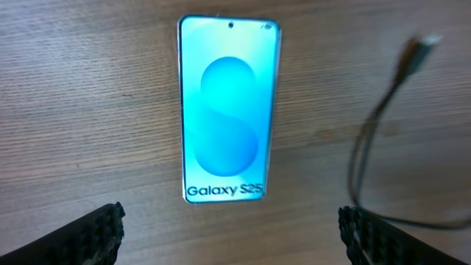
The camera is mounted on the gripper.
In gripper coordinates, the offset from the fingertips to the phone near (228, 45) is 0.2 inches left, 2.1 inches up and 4.1 inches forward.
